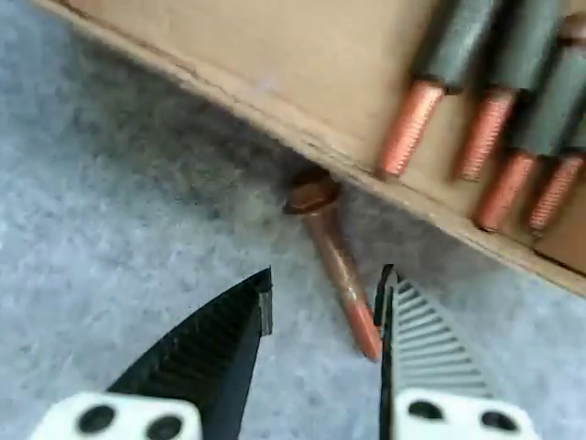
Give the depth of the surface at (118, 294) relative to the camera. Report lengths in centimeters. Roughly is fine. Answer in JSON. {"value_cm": 14}
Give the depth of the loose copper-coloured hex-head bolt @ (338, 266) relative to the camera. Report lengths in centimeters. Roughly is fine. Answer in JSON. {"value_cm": 14}
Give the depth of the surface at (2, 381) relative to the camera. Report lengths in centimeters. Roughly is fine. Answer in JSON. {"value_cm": 14}
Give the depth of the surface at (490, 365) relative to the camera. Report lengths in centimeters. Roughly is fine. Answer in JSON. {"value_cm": 16}
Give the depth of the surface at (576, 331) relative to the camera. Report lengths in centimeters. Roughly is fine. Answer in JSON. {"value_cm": 16}
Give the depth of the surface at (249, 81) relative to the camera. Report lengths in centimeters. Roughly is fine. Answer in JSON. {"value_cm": 13}
